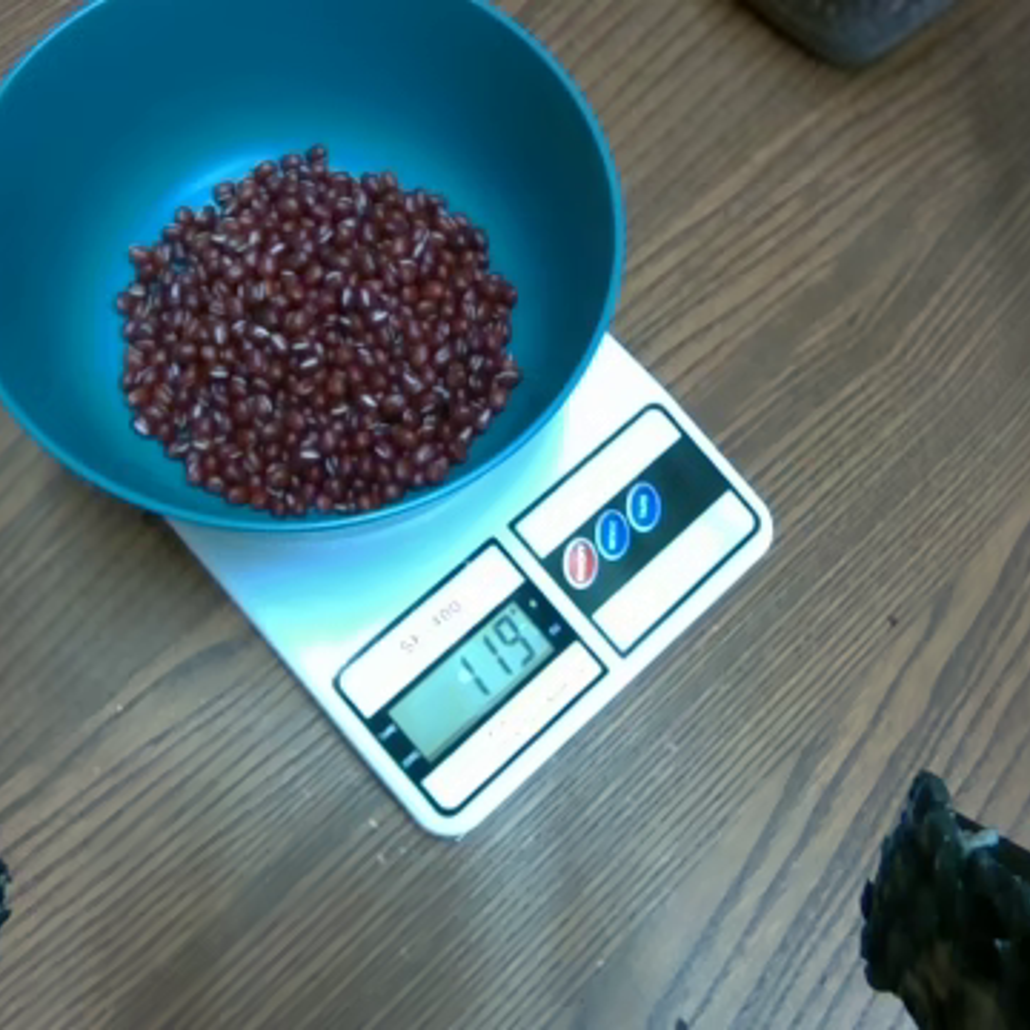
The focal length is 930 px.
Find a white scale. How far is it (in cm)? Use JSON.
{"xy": [464, 619], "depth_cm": 28.8}
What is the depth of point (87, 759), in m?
0.287
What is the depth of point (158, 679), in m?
0.295
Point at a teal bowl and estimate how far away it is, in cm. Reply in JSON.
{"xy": [167, 90], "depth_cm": 27.4}
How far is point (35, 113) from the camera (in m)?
0.245
